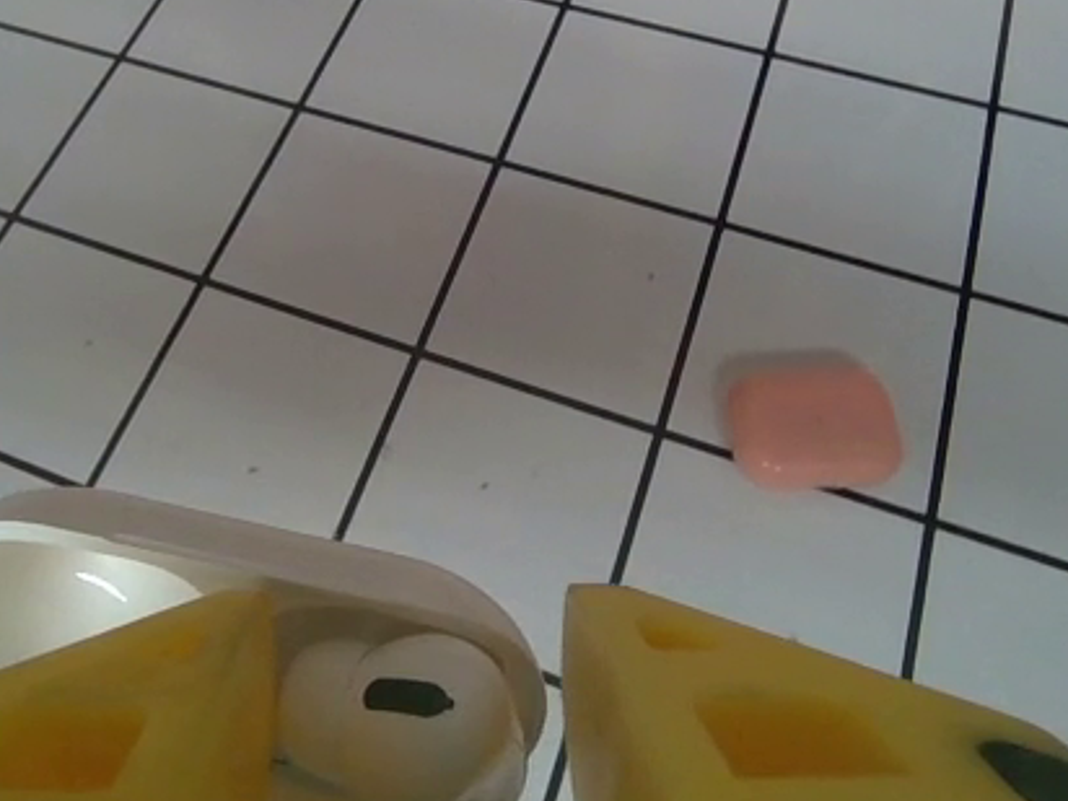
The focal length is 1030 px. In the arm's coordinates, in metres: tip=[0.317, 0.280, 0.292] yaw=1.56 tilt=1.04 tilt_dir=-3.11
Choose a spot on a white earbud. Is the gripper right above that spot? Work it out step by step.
White earbud: pixel (377, 701)
Spot straight below the gripper: (418, 642)
Error right in the picture ≈ -0.003 m
Error up in the picture ≈ -0.006 m
Picture right, in the arm's axes = (cos(yaw), sin(yaw)) = (cos(1.56), sin(1.56)) = (0.011, 1.000)
Picture up, in the arm's axes = (-sin(yaw), cos(yaw)) = (-1.000, 0.011)
Move = error right × picture right + error up × picture up = -0.003 × (0.011, 1.000) + (-0.006) × (-1.000, 0.011) = (0.006, -0.003) m
Goal = tip + move = (0.317, 0.280) + (0.006, -0.003) = (0.323, 0.277) m
Length of the move = √(0.006² + (-0.003)²) = 0.007 m
Lined up (within 0.02 m)? 0.007 < 0.02, so yes
